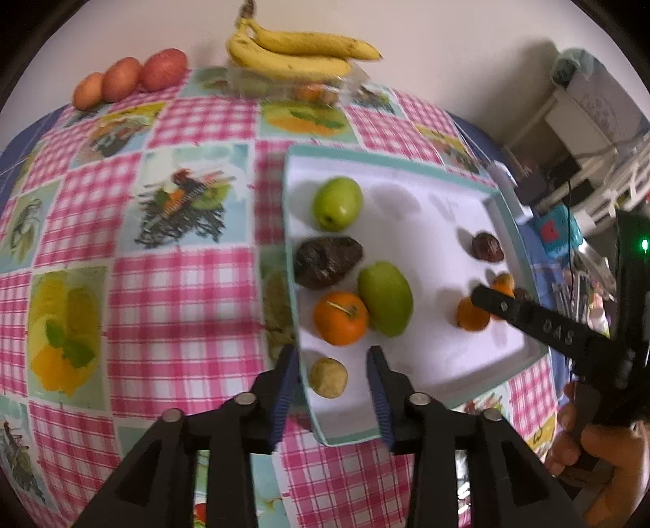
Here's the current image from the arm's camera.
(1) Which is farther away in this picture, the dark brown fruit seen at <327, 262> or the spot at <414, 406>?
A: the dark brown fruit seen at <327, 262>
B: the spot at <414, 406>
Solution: A
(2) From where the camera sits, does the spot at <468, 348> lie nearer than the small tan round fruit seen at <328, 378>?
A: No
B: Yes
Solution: A
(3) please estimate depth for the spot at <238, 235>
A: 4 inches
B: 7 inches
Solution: B
